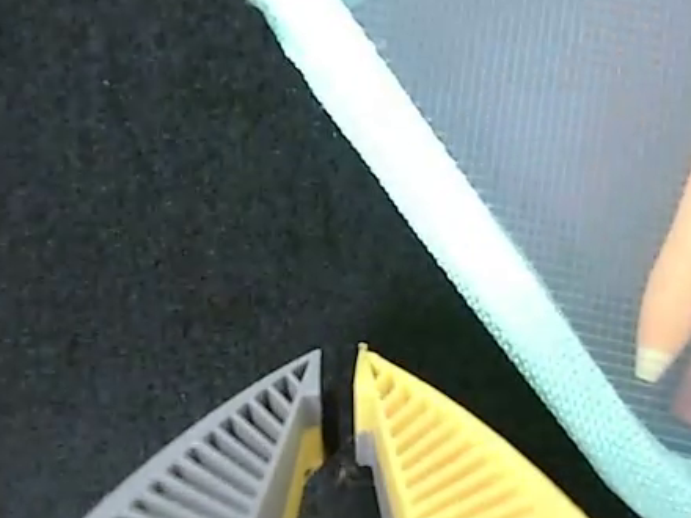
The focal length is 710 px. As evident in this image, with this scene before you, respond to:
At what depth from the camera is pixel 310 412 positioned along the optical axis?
11.8 centimetres

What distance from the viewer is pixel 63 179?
0.501 feet

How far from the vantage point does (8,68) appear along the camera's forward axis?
155 millimetres

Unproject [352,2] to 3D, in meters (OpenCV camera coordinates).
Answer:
(0.001, -0.053, 0.148)

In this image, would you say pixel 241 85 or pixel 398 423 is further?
pixel 241 85

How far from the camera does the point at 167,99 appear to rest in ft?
0.496

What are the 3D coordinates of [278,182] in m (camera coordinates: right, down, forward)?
(-0.014, -0.016, 0.148)

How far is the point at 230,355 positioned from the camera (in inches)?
5.80

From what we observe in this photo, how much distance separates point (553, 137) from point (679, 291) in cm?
3.9

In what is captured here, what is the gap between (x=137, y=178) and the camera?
5.95 inches

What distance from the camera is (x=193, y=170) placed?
150mm

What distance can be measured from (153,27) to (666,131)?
4.23 inches

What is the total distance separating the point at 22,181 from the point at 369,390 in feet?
0.290

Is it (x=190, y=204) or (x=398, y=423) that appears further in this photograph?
(x=190, y=204)

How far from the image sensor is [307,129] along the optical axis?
0.148 metres

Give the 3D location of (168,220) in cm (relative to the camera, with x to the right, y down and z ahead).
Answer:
(-3.7, -0.8, 15.0)

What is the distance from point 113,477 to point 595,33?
0.133 metres

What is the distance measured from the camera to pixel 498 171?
0.470 ft

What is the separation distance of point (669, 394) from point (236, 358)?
8.6cm

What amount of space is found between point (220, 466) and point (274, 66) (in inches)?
3.32

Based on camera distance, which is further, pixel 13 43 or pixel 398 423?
pixel 13 43
